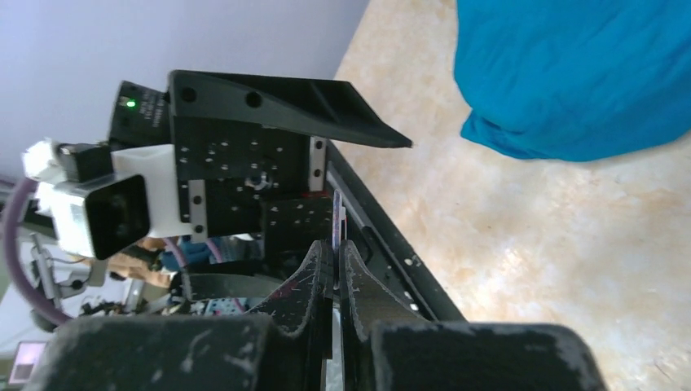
Question: For this image, determine the depth of point (352, 50).
Answer: Around 25.3 inches

Question: For this image, determine the depth of point (375, 37).
Answer: Around 23.1 inches

Question: For this image, determine the depth of point (65, 186).
Answer: Around 6.9 inches

Question: For this image, determine the depth of point (460, 78).
Answer: Around 14.7 inches

Question: For this image, determine the depth of point (284, 38).
Answer: Around 25.7 inches

